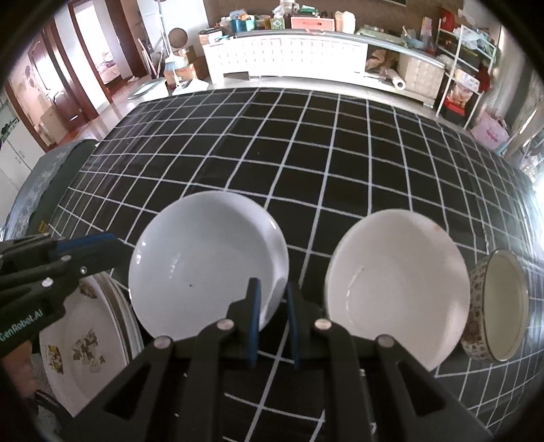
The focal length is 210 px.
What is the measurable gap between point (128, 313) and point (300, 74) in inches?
62.40

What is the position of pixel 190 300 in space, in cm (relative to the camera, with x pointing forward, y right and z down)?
(14.3, -6.2, 5.3)

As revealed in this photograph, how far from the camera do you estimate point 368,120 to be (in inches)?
10.43

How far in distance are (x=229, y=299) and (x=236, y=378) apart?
0.227 ft

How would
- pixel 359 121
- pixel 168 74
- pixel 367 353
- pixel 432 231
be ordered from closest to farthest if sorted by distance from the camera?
pixel 367 353 < pixel 432 231 < pixel 359 121 < pixel 168 74

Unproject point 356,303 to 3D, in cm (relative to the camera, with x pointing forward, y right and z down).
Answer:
(14.2, 6.4, 5.5)

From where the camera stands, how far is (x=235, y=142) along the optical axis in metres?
0.257

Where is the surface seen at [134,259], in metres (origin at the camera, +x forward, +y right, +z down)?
(0.130, -0.104, 0.022)

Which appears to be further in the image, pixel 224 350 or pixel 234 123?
pixel 234 123

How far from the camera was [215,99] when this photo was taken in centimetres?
33.1

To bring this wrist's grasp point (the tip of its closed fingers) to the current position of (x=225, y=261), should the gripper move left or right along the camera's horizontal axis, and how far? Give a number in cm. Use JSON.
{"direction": "left", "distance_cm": 3.7}

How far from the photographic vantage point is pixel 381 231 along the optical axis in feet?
0.427

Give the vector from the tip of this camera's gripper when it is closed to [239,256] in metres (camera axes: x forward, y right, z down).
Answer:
(0.022, -0.025, -0.018)

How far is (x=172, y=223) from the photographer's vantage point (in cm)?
14.6

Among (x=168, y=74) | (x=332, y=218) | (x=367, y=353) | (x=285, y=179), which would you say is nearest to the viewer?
(x=367, y=353)

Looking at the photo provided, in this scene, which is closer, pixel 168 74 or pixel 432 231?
pixel 432 231

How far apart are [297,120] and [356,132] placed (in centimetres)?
8.6

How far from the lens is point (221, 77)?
4.208 feet

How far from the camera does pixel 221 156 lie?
248mm

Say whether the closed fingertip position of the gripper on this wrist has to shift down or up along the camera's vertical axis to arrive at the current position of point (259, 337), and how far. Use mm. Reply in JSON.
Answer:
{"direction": "down", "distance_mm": 48}

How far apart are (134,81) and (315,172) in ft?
12.288

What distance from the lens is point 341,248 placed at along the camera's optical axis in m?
0.119

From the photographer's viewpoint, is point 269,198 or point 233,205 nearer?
point 233,205

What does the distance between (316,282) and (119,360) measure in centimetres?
20.8

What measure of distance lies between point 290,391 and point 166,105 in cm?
52.4

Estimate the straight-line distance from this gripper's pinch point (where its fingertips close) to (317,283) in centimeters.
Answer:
5.2

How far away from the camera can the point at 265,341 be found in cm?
14.8
